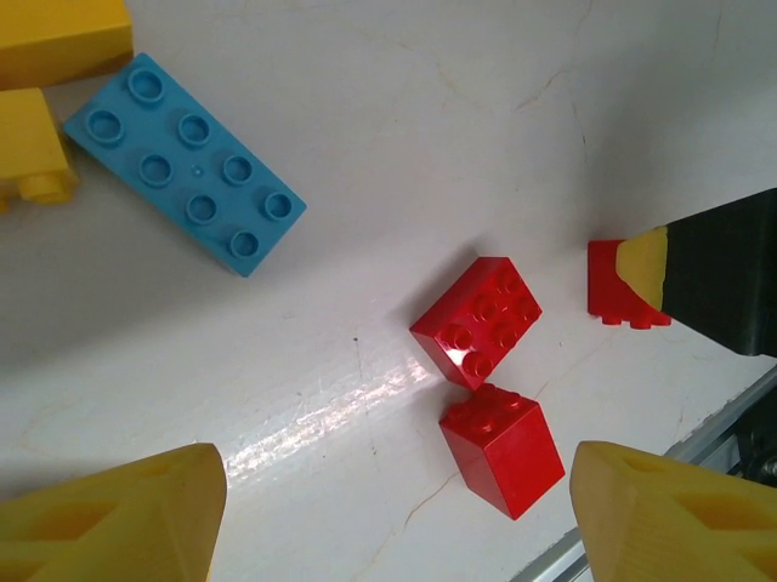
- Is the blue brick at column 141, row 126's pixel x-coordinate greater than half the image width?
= no
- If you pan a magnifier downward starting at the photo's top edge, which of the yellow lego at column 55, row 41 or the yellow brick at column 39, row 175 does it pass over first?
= the yellow lego
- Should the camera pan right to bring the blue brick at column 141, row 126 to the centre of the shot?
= no
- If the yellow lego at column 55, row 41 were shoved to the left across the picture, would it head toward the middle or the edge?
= the edge
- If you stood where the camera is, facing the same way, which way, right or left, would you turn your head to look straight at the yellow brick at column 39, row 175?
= left
